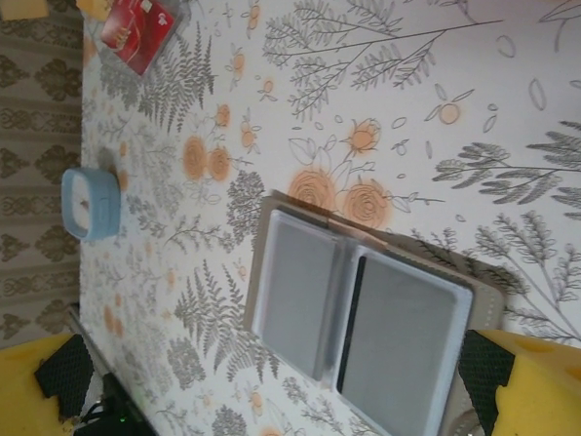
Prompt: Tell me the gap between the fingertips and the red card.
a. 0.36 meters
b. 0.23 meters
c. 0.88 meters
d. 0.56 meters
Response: a

